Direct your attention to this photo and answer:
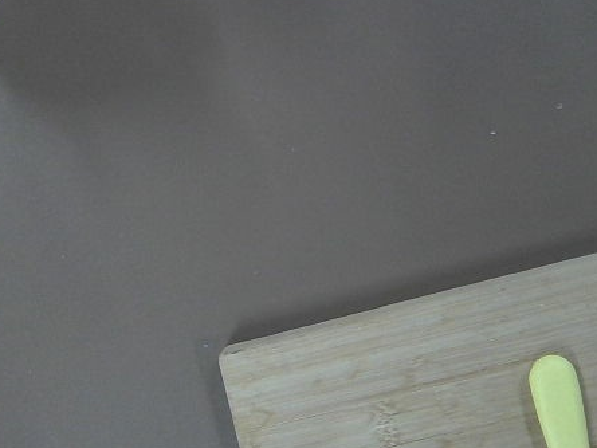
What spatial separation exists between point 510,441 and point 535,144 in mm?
145

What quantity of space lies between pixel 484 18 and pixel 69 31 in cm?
21.6

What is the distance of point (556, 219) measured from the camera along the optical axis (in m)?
0.311

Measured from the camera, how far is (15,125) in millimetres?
327

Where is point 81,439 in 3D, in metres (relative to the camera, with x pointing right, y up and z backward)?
(-0.112, -0.111, -0.326)

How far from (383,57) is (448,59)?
0.033 m

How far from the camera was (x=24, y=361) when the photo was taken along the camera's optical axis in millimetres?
328

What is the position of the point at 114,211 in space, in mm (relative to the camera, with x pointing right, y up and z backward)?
(-95, 7, -325)

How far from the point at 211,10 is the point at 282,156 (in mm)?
85

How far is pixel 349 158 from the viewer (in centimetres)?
31.8

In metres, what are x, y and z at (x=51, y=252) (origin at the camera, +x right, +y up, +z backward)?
(-0.128, -0.015, -0.327)

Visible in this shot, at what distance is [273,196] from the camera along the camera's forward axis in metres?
0.320

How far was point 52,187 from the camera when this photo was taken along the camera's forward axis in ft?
1.071

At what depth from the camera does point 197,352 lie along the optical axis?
323 mm

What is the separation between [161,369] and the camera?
0.324 metres

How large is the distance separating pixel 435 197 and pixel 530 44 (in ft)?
0.299

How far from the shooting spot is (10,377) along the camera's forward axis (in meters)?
0.328

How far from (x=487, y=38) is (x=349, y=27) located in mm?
70

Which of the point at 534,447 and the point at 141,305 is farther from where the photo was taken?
the point at 141,305

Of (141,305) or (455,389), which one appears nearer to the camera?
(455,389)
